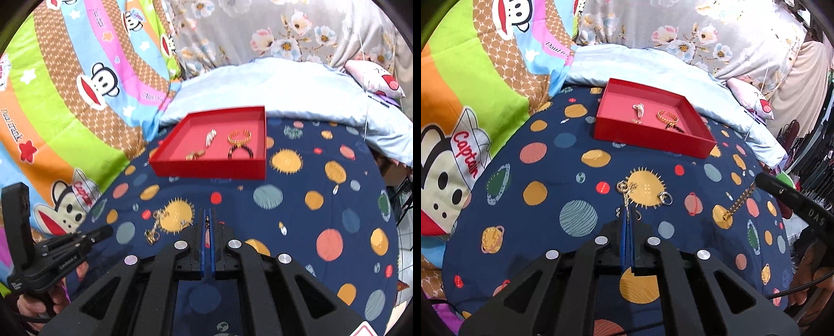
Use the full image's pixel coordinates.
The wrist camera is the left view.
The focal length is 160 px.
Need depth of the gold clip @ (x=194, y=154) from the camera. roughly 372 mm
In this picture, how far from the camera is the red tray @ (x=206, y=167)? roughly 295 mm
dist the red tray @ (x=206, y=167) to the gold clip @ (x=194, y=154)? roughly 89 mm
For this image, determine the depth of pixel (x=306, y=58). roughly 744 mm
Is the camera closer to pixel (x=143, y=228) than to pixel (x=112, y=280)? nope
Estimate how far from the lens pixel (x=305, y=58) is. roughly 747 mm
